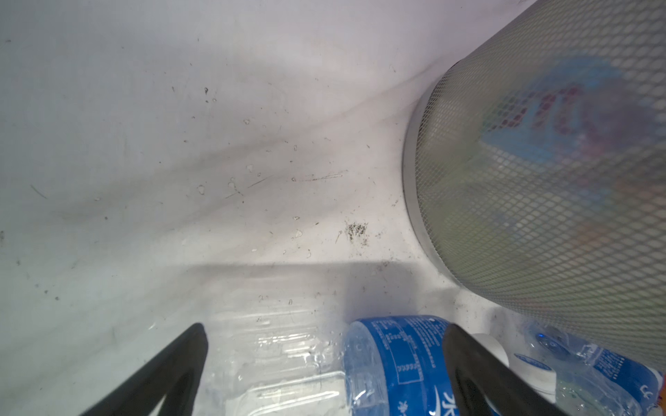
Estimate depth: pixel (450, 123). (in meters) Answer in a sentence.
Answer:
Pixel (450, 123) sits 0.158 meters from the camera.
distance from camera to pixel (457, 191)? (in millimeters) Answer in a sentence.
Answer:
In camera coordinates, pixel (457, 191) has a depth of 152 millimeters.
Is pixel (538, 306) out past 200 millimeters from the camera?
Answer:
no
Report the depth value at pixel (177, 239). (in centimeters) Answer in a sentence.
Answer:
From the viewpoint of this photo, pixel (177, 239) is 14.4 centimeters away.
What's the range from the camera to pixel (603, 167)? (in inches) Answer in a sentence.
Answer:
The estimated depth of pixel (603, 167) from the camera is 3.4 inches.
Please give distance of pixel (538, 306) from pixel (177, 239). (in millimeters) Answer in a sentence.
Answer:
The 3D distance between pixel (538, 306) and pixel (177, 239) comes to 222 millimeters.
